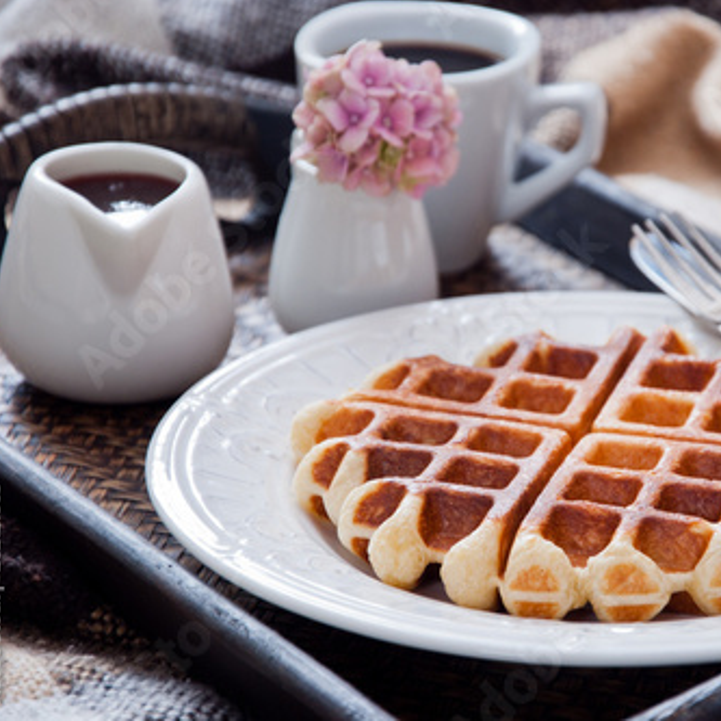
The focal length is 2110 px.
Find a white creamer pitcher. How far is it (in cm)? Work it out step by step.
Position in the image: (113, 276)
Endpoints: (113, 143), (115, 401)
Span in the image = √((115 - 113)² + (401 - 143)²) = 258 px
Physical span ≈ 7.1 cm
Distance from the camera = focal length × physical span / span in the image = 2110 × 7.1 / 258 = 58.1 cm
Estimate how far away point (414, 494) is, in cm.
50.8
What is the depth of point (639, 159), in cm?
79.6
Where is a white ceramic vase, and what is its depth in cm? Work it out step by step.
Position in the image: (347, 252)
Endpoints: (271, 263), (431, 245)
Span in the image = √((431 - 271)² + (263 - 245)²) = 161 px
Physical span ≈ 4.7 cm
Distance from the camera = focal length × physical span / span in the image = 2110 × 4.7 / 161 = 61.6 cm
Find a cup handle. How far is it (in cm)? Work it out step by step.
Position in the image: (564, 161)
Endpoints: (514, 219), (592, 85)
Span in the image = √((592 - 514)² + (219 - 85)²) = 155 px
Physical span ≈ 4.9 cm
Distance from the camera = focal length × physical span / span in the image = 2110 × 4.9 / 155 = 66.7 cm
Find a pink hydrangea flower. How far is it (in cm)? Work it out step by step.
Position in the image: (377, 122)
Endpoints: (302, 100), (455, 146)
Span in the image = √((455 - 302)² + (146 - 100)²) = 160 px
Physical span ≈ 4.5 cm
Distance from the camera = focal length × physical span / span in the image = 2110 × 4.5 / 160 = 59.3 cm
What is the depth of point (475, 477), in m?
0.526
